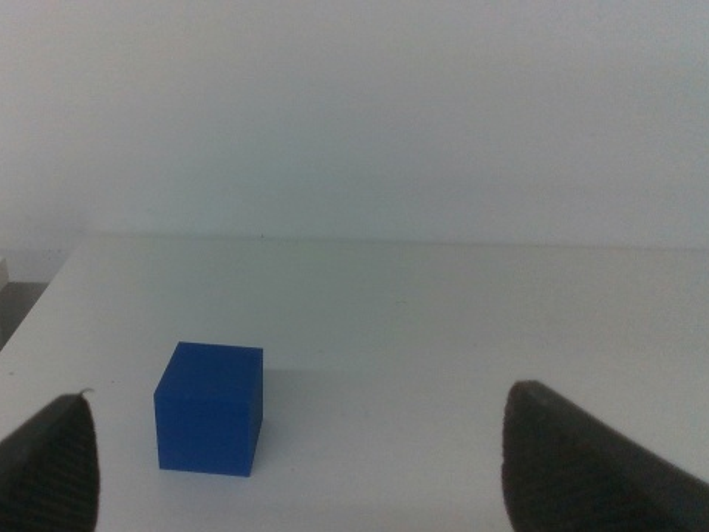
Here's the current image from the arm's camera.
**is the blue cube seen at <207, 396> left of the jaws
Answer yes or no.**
yes

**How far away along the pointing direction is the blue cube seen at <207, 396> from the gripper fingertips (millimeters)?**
193

